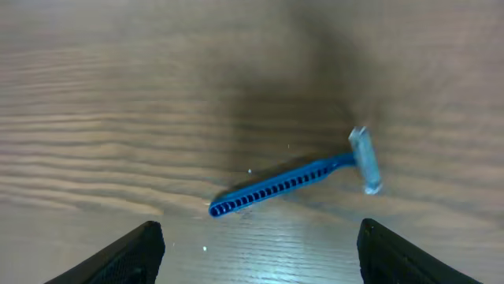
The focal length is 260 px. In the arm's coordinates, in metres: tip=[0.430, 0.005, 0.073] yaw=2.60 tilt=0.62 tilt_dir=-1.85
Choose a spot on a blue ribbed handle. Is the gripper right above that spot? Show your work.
Blue ribbed handle: at (312, 173)
Going straight down, the gripper lands at: (274, 208)
Offset right in the image ≈ 0.025 m
Offset up in the image ≈ 0.024 m
Image right, in the arm's axes = (cos(yaw), sin(yaw)) = (cos(2.60), sin(2.60)) = (-0.857, 0.516)
Image up, in the arm's axes = (-sin(yaw), cos(yaw)) = (-0.516, -0.857)
Move = offset right * image right + offset up * image up = 0.025 * (-0.857, 0.516) + 0.024 * (-0.516, -0.857) = (-0.034, -0.008) m
Target = tip + move = (0.430, 0.005) + (-0.034, -0.008) = (0.396, -0.003) m
Length of the move = sqrt((-0.034)^2 + (-0.008)^2) = 0.035 m
Lined up (within 0.02 m)? 0.035 >= 0.02, so no
